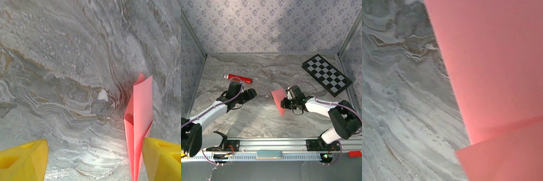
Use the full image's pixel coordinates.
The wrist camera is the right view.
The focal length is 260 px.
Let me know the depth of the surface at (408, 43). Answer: approx. 6.9 inches
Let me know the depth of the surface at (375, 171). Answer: approx. 8.5 inches
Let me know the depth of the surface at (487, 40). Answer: approx. 5.1 inches
